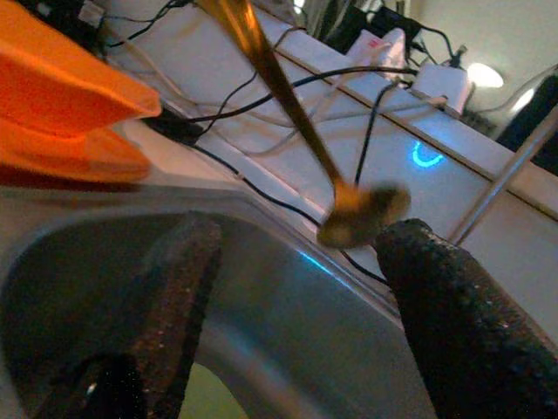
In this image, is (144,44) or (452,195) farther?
(144,44)

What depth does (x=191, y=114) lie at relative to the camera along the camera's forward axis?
596 mm

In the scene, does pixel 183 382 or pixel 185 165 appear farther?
pixel 185 165

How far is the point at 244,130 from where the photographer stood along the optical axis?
1.893ft

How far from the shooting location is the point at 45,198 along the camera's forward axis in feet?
0.688

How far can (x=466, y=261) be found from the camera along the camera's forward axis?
0.239ft

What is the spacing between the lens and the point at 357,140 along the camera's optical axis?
51.2 cm

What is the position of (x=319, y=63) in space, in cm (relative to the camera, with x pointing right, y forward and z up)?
(5.9, 51.6, 21.3)

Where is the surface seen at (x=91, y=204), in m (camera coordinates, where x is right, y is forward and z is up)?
(-0.129, 0.237, 0.001)

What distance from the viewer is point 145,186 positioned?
324 millimetres

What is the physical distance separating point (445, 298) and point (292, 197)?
0.483 m

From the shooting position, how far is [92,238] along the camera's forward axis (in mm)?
235

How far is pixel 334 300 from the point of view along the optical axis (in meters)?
0.440

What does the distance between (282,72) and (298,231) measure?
392 millimetres

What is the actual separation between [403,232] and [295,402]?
0.417m

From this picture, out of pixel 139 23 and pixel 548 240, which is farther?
pixel 139 23

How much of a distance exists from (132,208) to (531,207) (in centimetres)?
47.7
